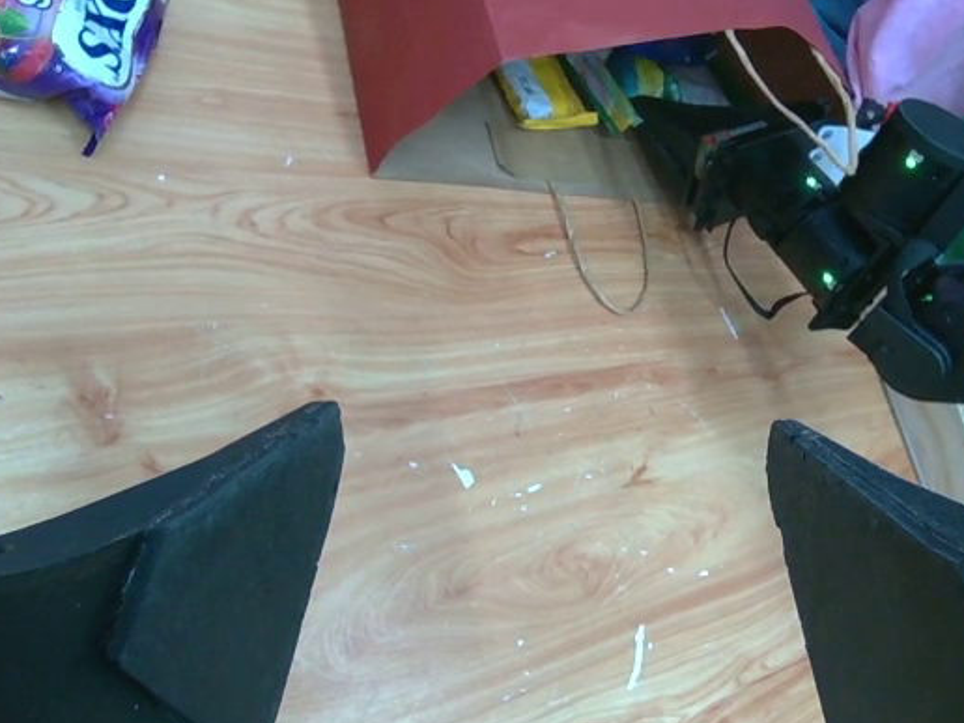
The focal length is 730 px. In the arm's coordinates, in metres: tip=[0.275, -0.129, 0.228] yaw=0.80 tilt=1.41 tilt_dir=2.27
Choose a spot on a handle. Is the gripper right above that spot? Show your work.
Handle: pixel (609, 264)
Spot straight below the gripper: (288, 582)
Gap right in the picture ≈ 0.169 m
Gap up in the picture ≈ 0.226 m
Picture right, in the arm's axes = (cos(yaw), sin(yaw)) = (cos(0.80), sin(0.80)) = (0.697, 0.717)
Picture up, in the arm's axes = (-sin(yaw), cos(yaw)) = (-0.717, 0.697)
Move = gap right * picture right + gap up * picture up = 0.169 * (0.697, 0.717) + 0.226 * (-0.717, 0.697) = (-0.044, 0.279) m
Goal = tip + move = (0.275, -0.129) + (-0.044, 0.279) = (0.231, 0.150) m
Length of the move = sqrt((-0.044)^2 + 0.279^2) = 0.282 m
Lined up (within 0.02 m)? 0.282 >= 0.02, so no
